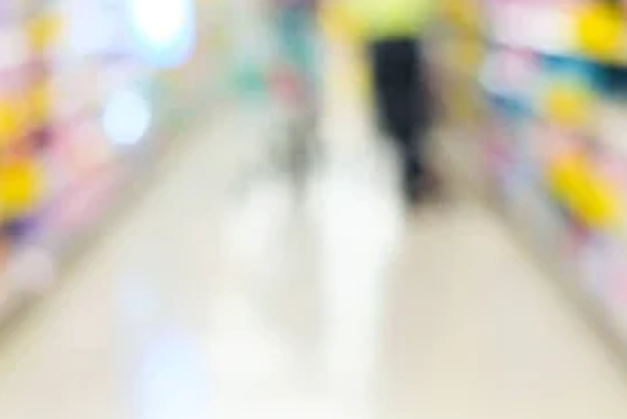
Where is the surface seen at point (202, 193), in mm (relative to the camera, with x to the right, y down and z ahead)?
(-737, -106, 8737)

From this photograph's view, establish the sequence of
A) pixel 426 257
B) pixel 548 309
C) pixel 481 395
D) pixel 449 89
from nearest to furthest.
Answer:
pixel 481 395, pixel 548 309, pixel 426 257, pixel 449 89

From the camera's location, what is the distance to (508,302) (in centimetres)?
572

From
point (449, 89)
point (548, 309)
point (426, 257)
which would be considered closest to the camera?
point (548, 309)

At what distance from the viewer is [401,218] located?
7.79 m

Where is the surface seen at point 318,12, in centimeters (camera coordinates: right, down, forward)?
(3, -139, 926)

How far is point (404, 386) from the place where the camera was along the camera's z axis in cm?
451

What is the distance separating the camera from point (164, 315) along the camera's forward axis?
550 centimetres

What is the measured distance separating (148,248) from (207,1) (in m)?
6.92

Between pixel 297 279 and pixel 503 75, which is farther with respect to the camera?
pixel 503 75

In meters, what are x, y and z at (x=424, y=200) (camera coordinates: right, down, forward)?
(0.69, -0.06, 8.23)

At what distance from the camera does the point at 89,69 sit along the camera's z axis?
25.2 feet

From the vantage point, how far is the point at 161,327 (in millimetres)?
5315

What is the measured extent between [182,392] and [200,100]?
9144mm

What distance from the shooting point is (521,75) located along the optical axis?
719cm

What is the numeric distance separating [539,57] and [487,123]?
1821 mm

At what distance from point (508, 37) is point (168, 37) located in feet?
16.3

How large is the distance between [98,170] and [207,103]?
6254mm

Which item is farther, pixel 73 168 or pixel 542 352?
pixel 73 168

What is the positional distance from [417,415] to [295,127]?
4.97m

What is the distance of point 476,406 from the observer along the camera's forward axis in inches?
169

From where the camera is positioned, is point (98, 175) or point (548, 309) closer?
point (548, 309)

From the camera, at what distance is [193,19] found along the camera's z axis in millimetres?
12680
